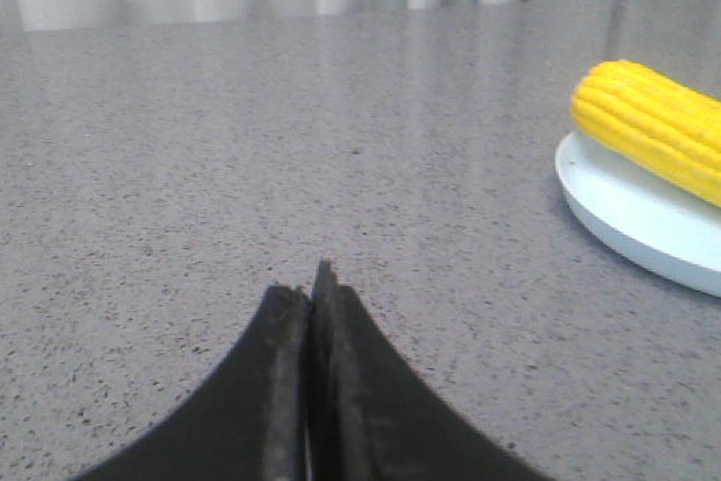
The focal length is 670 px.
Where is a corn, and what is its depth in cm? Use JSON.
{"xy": [683, 135], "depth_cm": 34.7}
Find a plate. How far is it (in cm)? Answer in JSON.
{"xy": [671, 232], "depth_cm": 34.0}
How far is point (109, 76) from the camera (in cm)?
58.1
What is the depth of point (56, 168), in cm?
43.0
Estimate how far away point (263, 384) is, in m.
0.083
